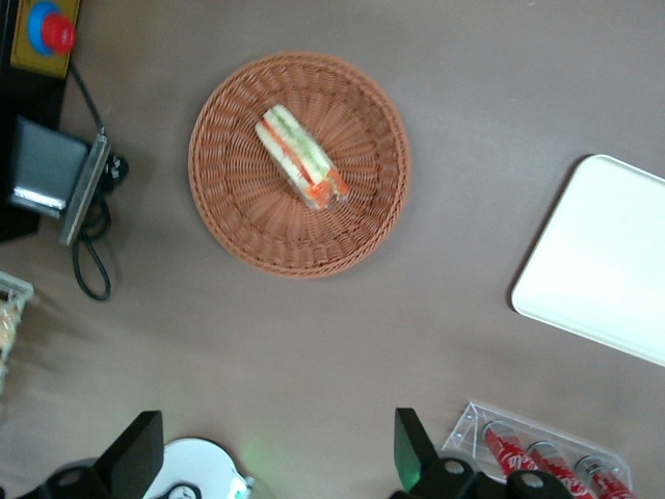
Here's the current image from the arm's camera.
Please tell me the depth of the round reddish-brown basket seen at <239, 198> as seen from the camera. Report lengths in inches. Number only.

23.0

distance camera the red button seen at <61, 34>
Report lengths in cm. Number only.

48.7

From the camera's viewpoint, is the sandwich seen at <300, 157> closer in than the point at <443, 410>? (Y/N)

Y

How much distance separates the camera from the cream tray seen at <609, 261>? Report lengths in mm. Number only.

628

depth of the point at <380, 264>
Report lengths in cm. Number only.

62.8

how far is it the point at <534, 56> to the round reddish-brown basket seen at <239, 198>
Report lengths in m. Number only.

0.456

